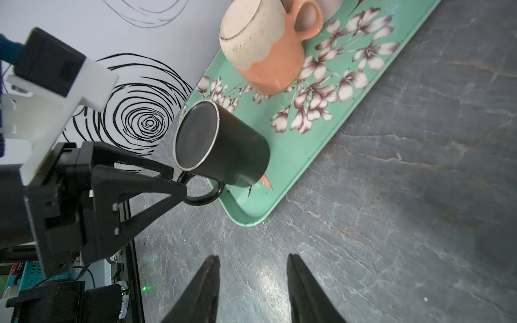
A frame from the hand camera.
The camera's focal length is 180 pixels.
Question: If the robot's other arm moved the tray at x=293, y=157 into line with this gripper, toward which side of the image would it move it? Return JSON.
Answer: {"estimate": "left"}

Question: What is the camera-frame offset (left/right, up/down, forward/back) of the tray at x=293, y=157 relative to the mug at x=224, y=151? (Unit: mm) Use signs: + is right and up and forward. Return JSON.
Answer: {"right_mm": 81, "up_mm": -5, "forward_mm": 40}

